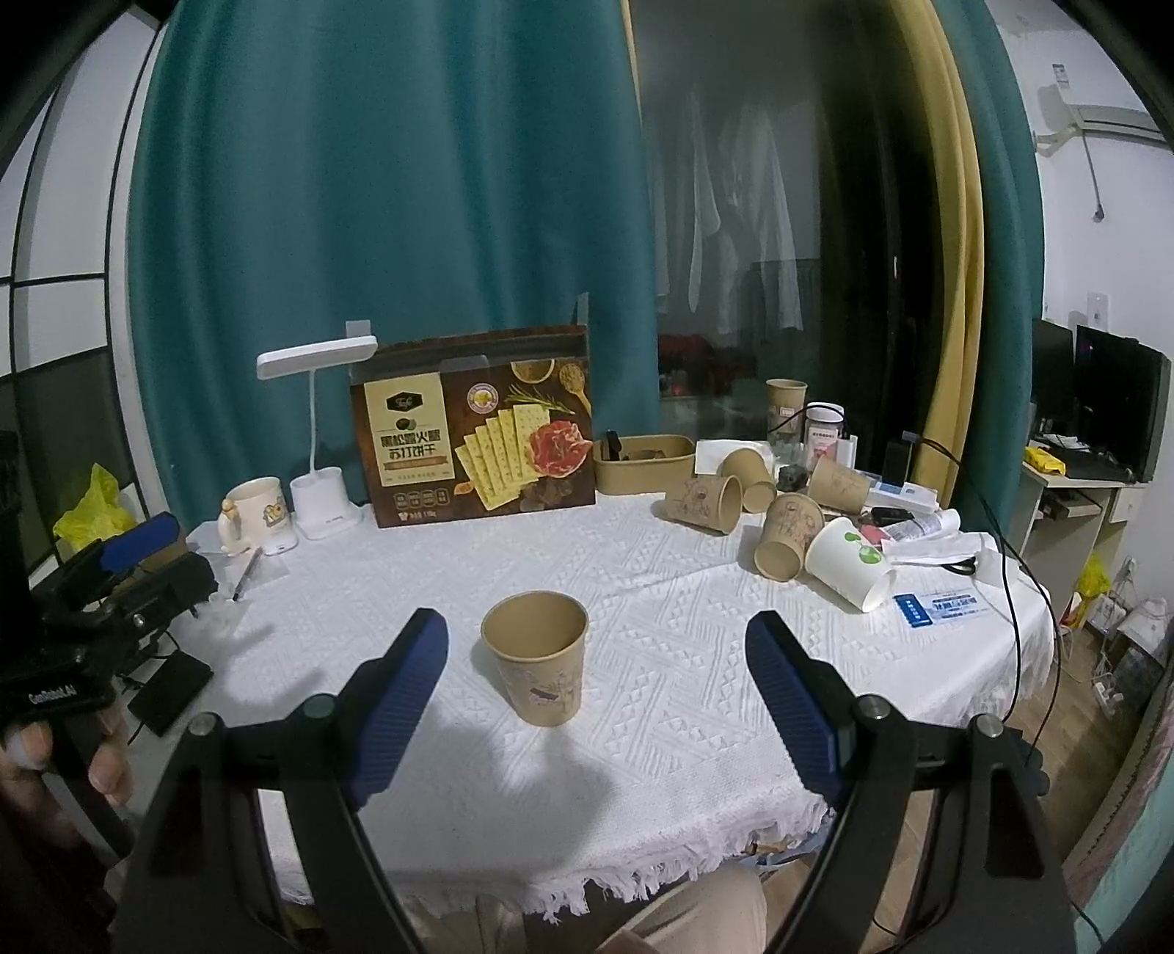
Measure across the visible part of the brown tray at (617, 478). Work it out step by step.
Physical size: about 15.2 cm
Edge pixels: (594, 468), (694, 460)
Size in the image = sqrt((694 - 594)^2 + (468 - 460)^2) = 100 px
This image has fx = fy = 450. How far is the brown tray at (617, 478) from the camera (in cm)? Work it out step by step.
Depth = focal length * physical size / size in the image = 450 * 15.2 / 100 = 68.4 cm
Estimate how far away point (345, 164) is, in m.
0.475
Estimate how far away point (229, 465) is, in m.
0.629
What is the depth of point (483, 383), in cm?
57.2
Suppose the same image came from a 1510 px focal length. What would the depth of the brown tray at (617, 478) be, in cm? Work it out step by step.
Depth = focal length * physical size / size in the image = 1510 * 15.2 / 100 = 229.5 cm
